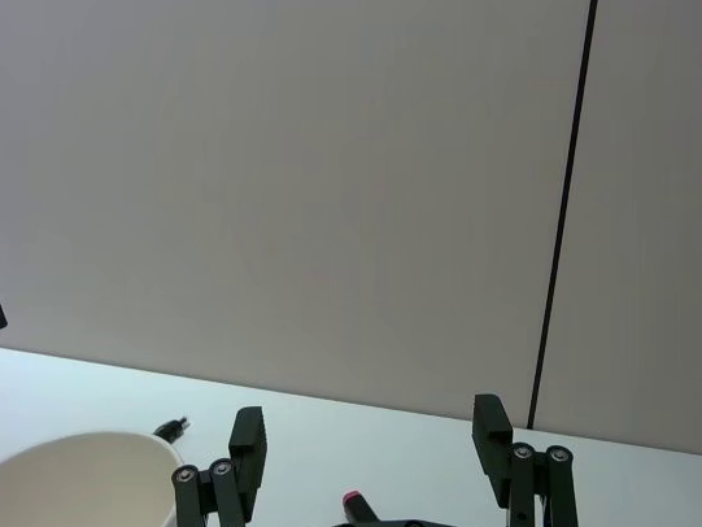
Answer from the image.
<question>At what distance from the camera does the point at (680, 12) appear (mm)? Just the number.</question>
<answer>297</answer>
<question>The point at (21, 120) farther than the point at (640, 131) by (mm)? Just the number.</question>
<answer>117</answer>
<question>How far from the camera would you say the point at (317, 405) is (mm)? Just the number.</question>
<answer>452</answer>
<question>Please estimate how far the point at (317, 405) lies from the point at (640, 131). Measure in mm. Just the number.</question>
<answer>328</answer>
<question>Tell me how far it is between the point at (14, 188) and the point at (21, 120). Measure in mm. Just the number.</question>
<answer>66</answer>
<question>How far does the camera sit from the point at (402, 478) (mm)? Just the number.</question>
<answer>387</answer>
